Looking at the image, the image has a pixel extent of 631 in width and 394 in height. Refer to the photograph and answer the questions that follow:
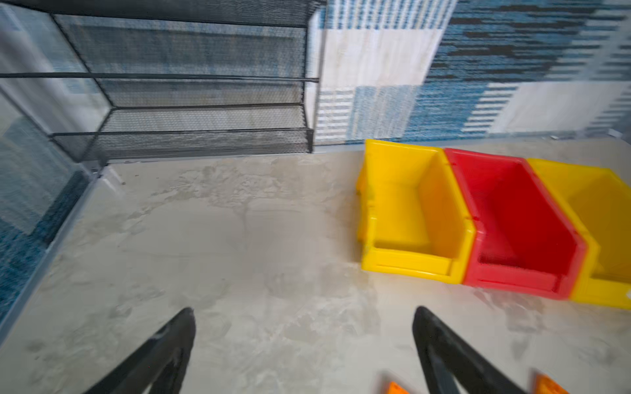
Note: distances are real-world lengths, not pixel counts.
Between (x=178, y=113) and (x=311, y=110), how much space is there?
24.0 centimetres

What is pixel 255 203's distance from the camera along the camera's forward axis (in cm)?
36.4

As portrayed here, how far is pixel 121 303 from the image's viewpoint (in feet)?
0.881

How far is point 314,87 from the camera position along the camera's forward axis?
401 millimetres

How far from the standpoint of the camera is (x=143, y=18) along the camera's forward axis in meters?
0.295

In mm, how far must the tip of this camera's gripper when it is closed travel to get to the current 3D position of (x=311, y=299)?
199

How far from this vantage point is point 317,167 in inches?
16.52

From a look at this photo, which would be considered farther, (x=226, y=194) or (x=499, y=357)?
(x=226, y=194)

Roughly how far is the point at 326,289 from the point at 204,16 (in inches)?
15.04

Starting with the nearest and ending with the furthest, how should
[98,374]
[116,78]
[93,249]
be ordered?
[98,374] → [93,249] → [116,78]

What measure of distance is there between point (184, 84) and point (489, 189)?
0.536 metres

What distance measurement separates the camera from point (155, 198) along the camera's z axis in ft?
1.203

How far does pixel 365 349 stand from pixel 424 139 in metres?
0.437

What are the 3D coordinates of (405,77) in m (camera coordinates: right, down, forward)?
(0.189, -0.194, 0.405)

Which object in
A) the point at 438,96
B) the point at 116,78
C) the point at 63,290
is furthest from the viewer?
the point at 438,96

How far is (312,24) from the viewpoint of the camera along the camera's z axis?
0.333 meters

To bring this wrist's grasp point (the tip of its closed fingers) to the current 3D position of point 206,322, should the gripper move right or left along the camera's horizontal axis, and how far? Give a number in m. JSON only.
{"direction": "left", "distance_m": 0.112}

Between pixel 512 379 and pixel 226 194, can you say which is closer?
pixel 512 379

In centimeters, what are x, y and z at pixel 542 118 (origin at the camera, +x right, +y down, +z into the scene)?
(54.8, -15.4, 50.4)

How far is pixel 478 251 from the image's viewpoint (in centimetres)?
25.4

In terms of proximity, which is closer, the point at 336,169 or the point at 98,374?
the point at 98,374

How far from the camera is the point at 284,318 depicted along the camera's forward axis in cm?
26.3

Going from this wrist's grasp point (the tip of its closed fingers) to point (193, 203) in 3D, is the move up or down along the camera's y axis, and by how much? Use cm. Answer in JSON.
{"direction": "up", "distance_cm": 3.0}

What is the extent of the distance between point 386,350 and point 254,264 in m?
0.184

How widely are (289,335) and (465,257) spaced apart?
222 millimetres

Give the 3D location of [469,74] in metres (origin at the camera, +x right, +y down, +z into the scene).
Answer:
(0.314, -0.203, 0.414)

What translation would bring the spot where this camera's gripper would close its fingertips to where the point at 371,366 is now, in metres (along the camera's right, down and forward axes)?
(0.075, 0.128, 0.144)
